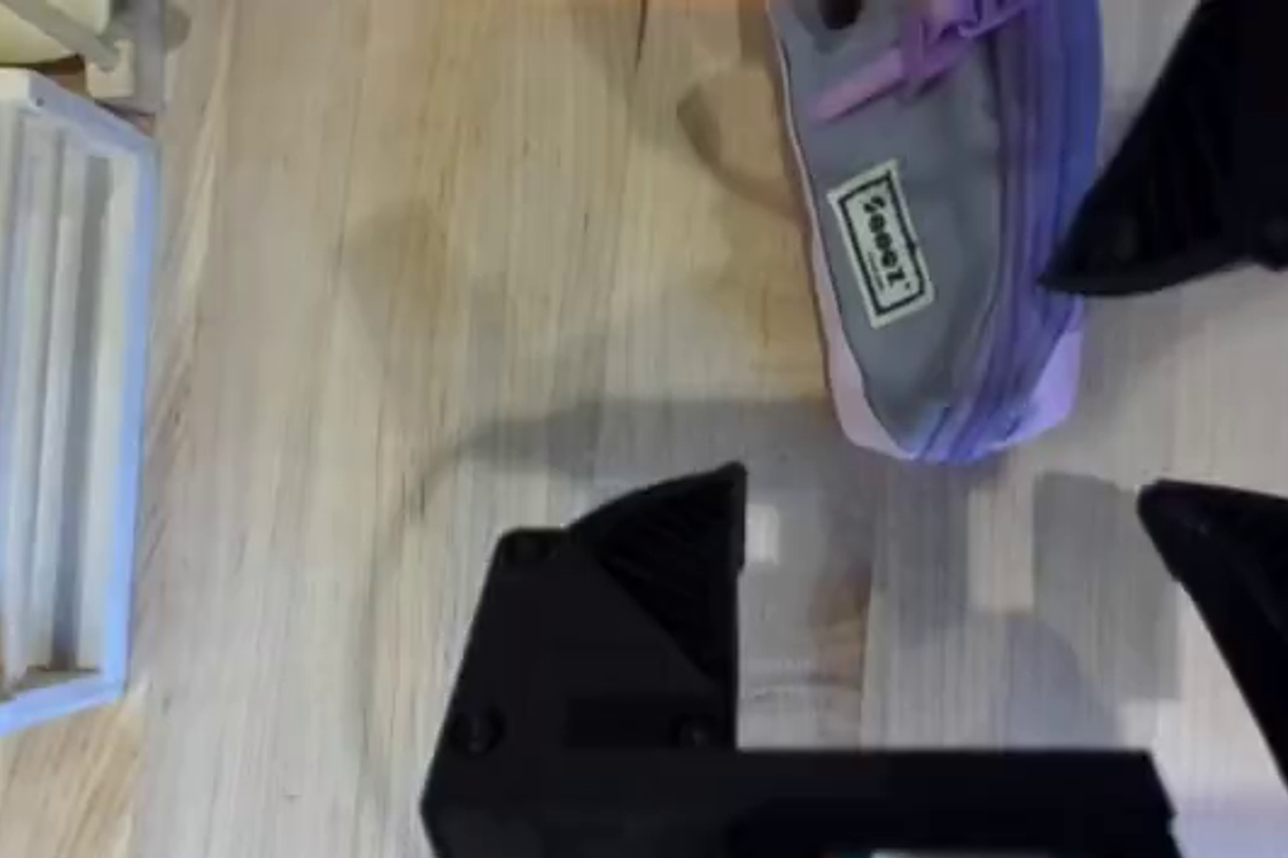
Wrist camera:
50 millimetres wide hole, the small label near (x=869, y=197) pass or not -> Yes.
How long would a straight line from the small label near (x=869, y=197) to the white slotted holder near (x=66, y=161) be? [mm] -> 244
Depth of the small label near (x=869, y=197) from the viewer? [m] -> 0.234
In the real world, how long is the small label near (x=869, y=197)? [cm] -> 3.9
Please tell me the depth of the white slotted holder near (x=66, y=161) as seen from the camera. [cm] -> 27.0
